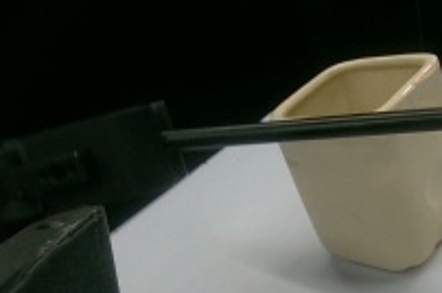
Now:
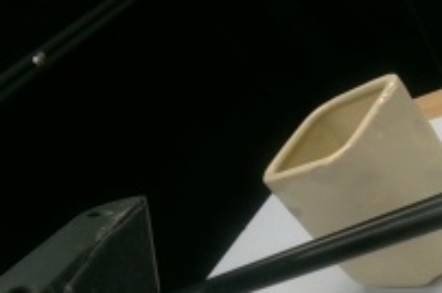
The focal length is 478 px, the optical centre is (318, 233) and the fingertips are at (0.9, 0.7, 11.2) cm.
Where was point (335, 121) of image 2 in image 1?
[353, 83]
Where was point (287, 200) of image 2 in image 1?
[289, 150]
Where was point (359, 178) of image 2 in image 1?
[375, 149]
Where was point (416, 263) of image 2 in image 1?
[400, 248]
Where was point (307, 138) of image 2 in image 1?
[321, 91]
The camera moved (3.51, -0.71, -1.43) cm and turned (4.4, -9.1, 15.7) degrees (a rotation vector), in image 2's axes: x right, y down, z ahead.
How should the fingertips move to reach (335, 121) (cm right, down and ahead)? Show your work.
Same point in image 1: (353, 83)
Lens distortion: small
With the camera's turn undone = (353, 83) rotated by (-4.4, 9.1, -15.7) degrees = (391, 106)
Disparity in x = 391 - 335 = 56 px
Pixels from centre = 391 - 318 = 73 px
Depth = (focal length * move right - pixels from centre * move ahead) / disparity = (478 * 3.51 - 73 * (-1.43)) / 56 = (1677.78 - (-104.39)) / 56 = 1782.17 / 56 = 31.8 cm
Right of the camera = (x - centre x) * depth / focal length = (335 - 318) * 31.8 / 478 = 1.1 cm
Down from the camera = (y - centre y) * depth / focal length = (121 - 233) * 31.8 / 478 = -7.5 cm
From the fingertips = (right, down, depth) - fingertips = (1.1, -7.5, 31.8) - (0.9, 0.7, 11.2) = (0.2, -8.2, 20.6) cm
Would closing now pinch that exact spot? no
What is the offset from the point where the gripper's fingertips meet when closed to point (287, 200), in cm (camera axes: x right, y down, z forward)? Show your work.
Same point in image 1: (289, 150)
Lens distortion: small
With the camera's turn undone = (289, 150) rotated by (-4.4, 9.1, -15.7) degrees = (348, 188)
Disparity in x = 348 - 287 = 61 px
Pixels from centre = 348 - 318 = 30 px
Depth = (focal length * move right - pixels from centre * move ahead) / disparity = (478 * 3.51 - 30 * (-1.43)) / 61 = (1677.78 - (-42.9)) / 61 = 1720.68 / 61 = 28.2 cm
Right of the camera = (x - centre x) * depth / focal length = (287 - 318) * 28.2 / 478 = -1.8 cm
Down from the camera = (y - centre y) * depth / focal length = (200 - 233) * 28.2 / 478 = -1.9 cm
From the fingertips = (right, down, depth) - fingertips = (-1.8, -1.9, 28.2) - (0.9, 0.7, 11.2) = (-2.7, -2.6, 17.0) cm
Would closing now pinch that exact spot? no
